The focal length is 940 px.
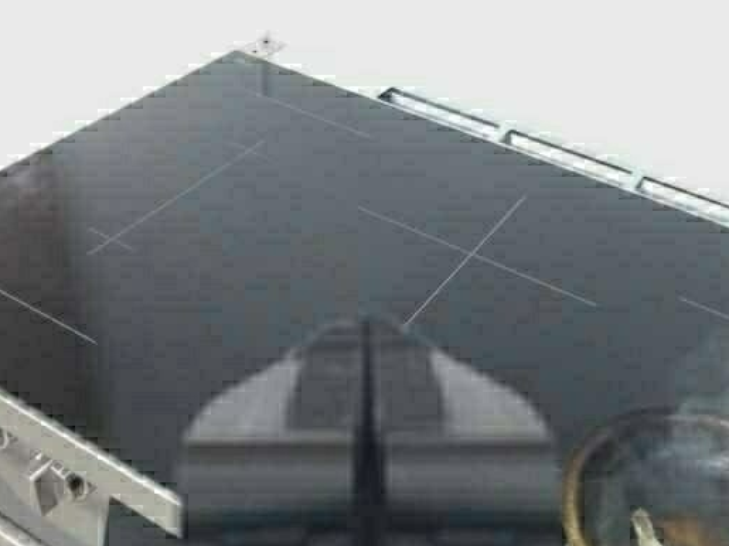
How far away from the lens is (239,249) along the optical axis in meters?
0.747

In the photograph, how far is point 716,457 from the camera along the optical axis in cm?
59.9

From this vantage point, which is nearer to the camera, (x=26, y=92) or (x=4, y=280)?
(x=4, y=280)

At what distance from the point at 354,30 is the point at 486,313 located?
1.277 ft

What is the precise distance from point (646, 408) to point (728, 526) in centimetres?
10.1

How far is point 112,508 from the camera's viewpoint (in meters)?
0.615

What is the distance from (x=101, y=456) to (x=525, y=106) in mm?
535

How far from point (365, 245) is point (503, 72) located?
259mm

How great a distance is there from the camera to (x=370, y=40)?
3.161ft

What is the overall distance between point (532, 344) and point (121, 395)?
0.963 ft

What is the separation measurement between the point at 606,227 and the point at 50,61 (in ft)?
1.961

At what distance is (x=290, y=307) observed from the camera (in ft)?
2.291

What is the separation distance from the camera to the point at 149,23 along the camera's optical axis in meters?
1.091

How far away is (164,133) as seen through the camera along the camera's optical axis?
2.860ft

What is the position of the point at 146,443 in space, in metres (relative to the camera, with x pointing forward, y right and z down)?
(0.593, -0.137, 0.108)

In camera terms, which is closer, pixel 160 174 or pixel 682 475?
pixel 682 475

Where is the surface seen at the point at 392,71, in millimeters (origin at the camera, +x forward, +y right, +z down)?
(970, 29, -206)

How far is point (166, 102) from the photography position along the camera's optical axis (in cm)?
91.4

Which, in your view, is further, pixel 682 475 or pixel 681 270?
pixel 681 270

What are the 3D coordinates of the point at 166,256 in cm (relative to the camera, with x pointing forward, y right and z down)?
(73.4, -15.3, -1.3)

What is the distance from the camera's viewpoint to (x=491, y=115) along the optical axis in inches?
36.99
